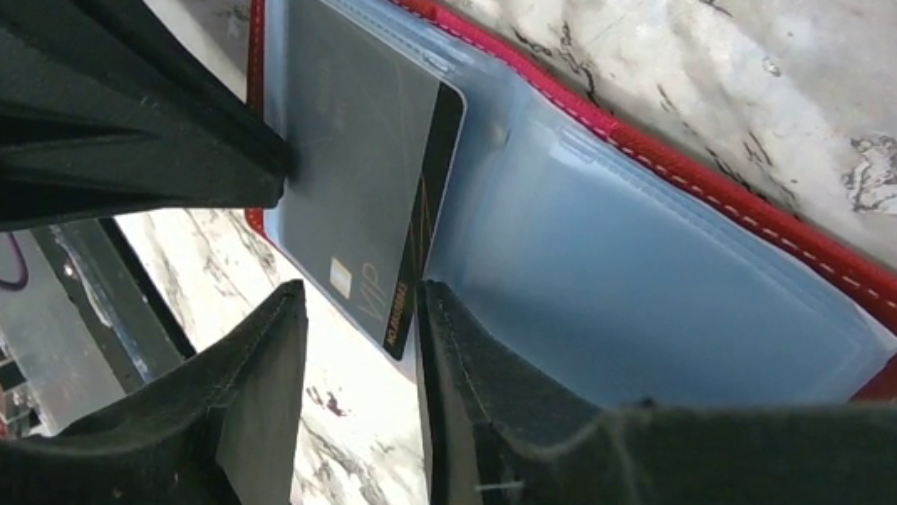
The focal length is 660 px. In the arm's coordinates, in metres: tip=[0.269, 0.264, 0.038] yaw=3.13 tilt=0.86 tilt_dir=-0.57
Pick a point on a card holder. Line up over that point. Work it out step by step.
Card holder: at (616, 262)
Going straight down, the gripper lands at: (405, 272)
Offset right in the image ≈ 0.050 m
Offset up in the image ≈ 0.023 m
Image right, in the arm's axes = (cos(yaw), sin(yaw)) = (cos(3.13), sin(3.13)) = (-1.000, 0.012)
Image up, in the arm's axes = (-sin(yaw), cos(yaw)) = (-0.012, -1.000)
Move = offset right * image right + offset up * image up = 0.050 * (-1.000, 0.012) + 0.023 * (-0.012, -1.000) = (-0.050, -0.022) m
Target = tip + move = (0.269, 0.264) + (-0.050, -0.022) = (0.219, 0.242) m
Distance to move = sqrt((-0.050)^2 + (-0.022)^2) = 0.055 m
Lined up to begin with (within 0.02 m)? 0.055 >= 0.02, so no
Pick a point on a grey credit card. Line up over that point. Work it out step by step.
Grey credit card: at (374, 121)
Going straight down, the gripper lands at: (405, 272)
Offset right in the image ≈ -0.008 m
Offset up in the image ≈ 0.037 m
Image right, in the arm's axes = (cos(yaw), sin(yaw)) = (cos(3.13), sin(3.13)) = (-1.000, 0.012)
Image up, in the arm's axes = (-sin(yaw), cos(yaw)) = (-0.012, -1.000)
Move = offset right * image right + offset up * image up = -0.008 * (-1.000, 0.012) + 0.037 * (-0.012, -1.000) = (0.008, -0.037) m
Target = tip + move = (0.269, 0.264) + (0.008, -0.037) = (0.277, 0.227) m
Distance to move = sqrt(0.008^2 + (-0.037)^2) = 0.038 m
Lined up to begin with (within 0.02 m)? 0.038 >= 0.02, so no
